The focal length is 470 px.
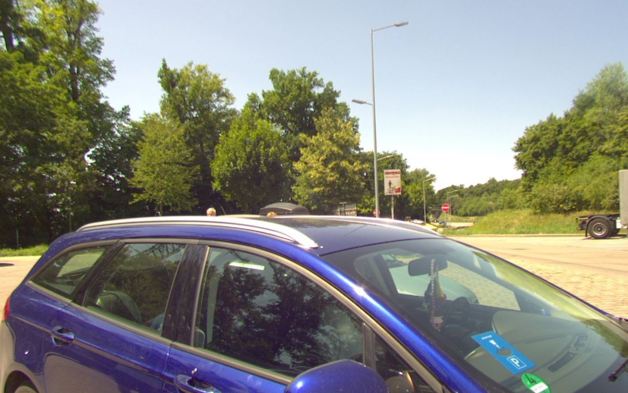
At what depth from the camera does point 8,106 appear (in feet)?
95.4

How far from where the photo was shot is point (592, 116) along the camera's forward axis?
157ft

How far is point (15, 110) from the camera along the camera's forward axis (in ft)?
89.4

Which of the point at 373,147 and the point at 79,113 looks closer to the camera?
the point at 373,147

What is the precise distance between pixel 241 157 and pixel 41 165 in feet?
42.6

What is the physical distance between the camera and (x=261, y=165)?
34.8 metres

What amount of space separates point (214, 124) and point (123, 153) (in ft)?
44.6

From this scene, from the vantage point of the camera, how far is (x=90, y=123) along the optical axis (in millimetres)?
35385

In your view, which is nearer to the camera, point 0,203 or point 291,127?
point 0,203

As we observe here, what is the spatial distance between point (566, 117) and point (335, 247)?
5488 cm

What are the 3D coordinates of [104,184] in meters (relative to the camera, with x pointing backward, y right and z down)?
(-39.85, -17.94, -0.97)

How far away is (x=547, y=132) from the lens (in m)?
47.4

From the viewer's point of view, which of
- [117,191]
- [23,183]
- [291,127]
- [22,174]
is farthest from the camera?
[291,127]

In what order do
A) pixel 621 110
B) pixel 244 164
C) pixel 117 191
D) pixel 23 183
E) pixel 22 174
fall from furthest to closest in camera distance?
1. pixel 621 110
2. pixel 117 191
3. pixel 244 164
4. pixel 23 183
5. pixel 22 174

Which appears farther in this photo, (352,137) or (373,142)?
(373,142)

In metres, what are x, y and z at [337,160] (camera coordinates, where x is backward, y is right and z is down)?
(-24.21, 1.18, -1.78)

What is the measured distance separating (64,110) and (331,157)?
63.9 feet

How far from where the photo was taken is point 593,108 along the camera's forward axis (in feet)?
159

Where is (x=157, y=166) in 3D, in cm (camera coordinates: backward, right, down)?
(-3248, -1089, -201)

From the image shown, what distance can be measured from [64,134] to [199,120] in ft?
66.1

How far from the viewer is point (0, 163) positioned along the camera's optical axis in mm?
25665

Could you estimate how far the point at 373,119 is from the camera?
27.5 metres

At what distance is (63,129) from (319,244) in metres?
29.5
